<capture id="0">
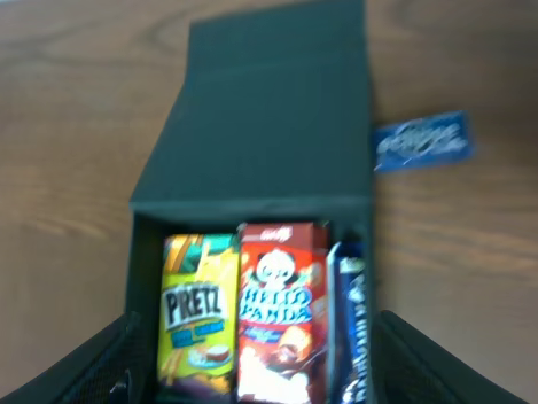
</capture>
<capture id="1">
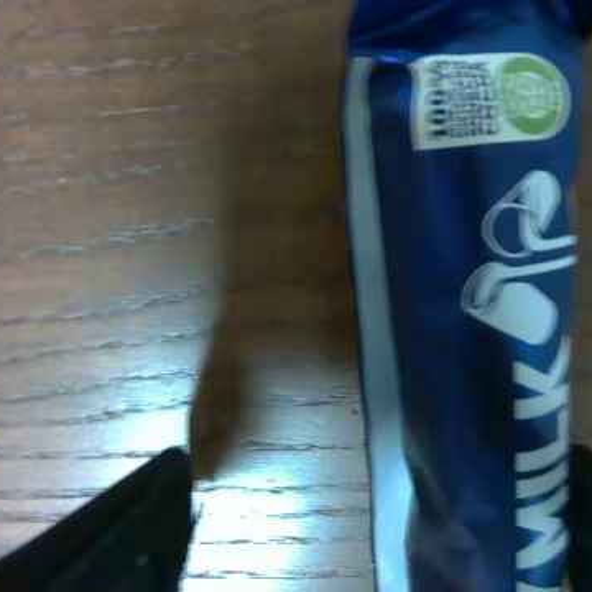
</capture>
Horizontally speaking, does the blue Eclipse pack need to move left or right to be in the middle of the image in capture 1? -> left
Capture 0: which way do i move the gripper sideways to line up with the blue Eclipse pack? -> right
